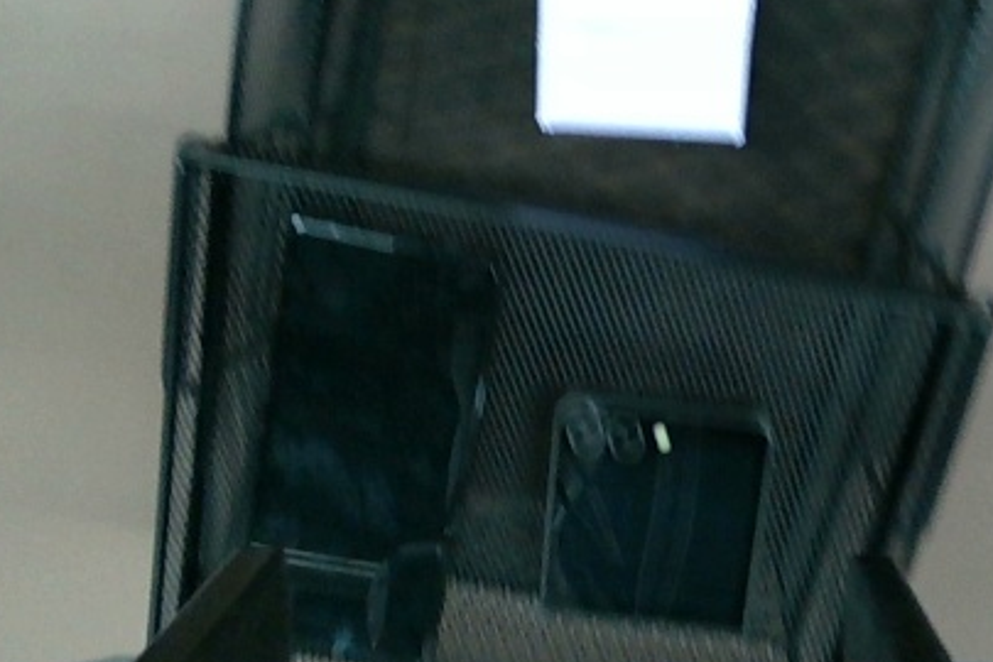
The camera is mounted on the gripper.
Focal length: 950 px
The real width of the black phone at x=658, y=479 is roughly 2.7 inches.
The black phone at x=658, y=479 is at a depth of 12.2 inches.
